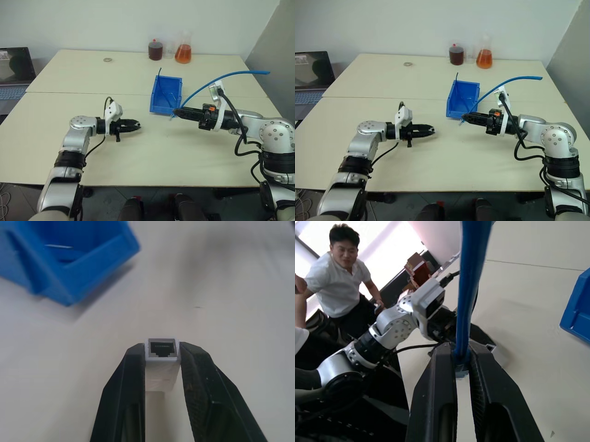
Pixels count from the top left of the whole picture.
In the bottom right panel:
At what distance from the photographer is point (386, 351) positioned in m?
0.331

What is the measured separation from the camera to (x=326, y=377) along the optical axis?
0.977 ft

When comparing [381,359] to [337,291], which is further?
[337,291]

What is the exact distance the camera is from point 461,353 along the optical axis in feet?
0.277

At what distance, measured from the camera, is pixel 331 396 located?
0.299 meters

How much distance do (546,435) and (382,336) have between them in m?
0.261

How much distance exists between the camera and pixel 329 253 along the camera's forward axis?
999 millimetres

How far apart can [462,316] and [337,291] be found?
45.91 inches

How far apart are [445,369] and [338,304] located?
118.9cm

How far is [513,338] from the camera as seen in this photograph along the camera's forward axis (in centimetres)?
29.1

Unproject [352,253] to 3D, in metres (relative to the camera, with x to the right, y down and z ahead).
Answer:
(-0.491, -0.433, 1.002)

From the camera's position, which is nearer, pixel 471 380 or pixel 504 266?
pixel 471 380

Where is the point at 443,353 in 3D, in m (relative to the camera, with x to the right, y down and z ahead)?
(0.002, 0.009, 0.079)

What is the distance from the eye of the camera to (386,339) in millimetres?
313

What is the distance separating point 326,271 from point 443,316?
3.294ft

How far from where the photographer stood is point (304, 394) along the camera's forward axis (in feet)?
0.903

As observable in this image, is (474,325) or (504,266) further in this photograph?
(504,266)
